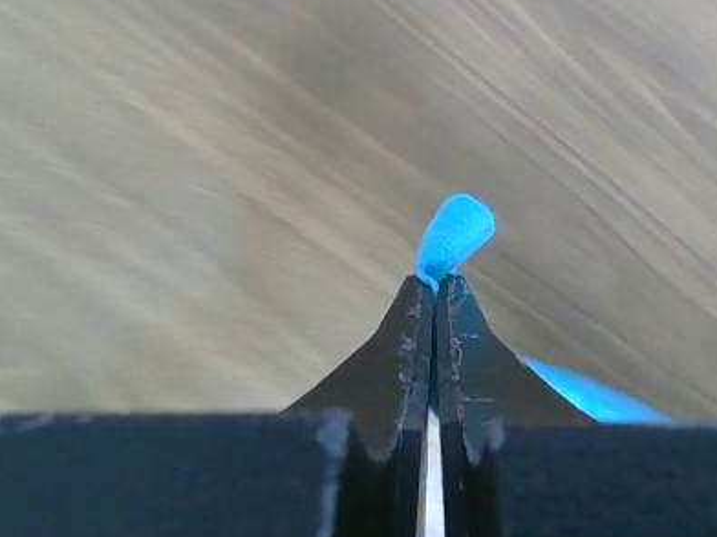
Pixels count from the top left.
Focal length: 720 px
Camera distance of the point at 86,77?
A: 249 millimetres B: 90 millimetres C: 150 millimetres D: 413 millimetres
A

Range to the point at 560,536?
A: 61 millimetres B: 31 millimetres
B

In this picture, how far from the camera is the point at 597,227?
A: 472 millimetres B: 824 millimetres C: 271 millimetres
C

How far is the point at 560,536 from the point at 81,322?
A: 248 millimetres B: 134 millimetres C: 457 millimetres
A

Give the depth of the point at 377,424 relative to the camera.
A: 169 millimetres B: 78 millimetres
B

